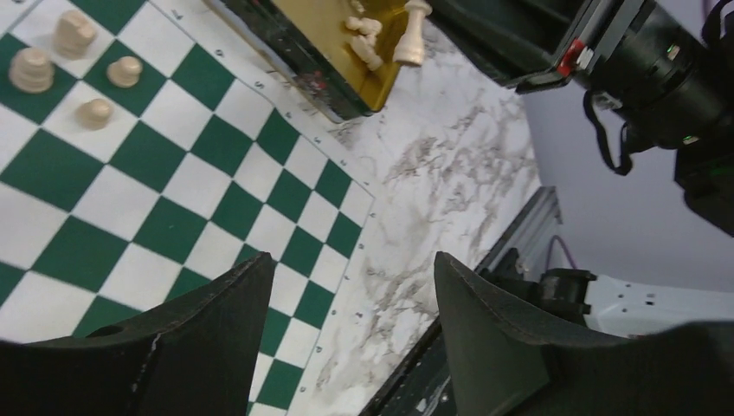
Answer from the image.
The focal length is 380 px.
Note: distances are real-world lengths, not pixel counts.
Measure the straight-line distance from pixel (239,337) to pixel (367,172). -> 310 mm
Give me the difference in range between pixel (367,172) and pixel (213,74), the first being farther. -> 118 mm
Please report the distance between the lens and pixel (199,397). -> 82 mm
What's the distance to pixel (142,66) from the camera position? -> 253 mm
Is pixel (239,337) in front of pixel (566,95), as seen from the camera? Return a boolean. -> True
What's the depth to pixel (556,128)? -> 716 mm
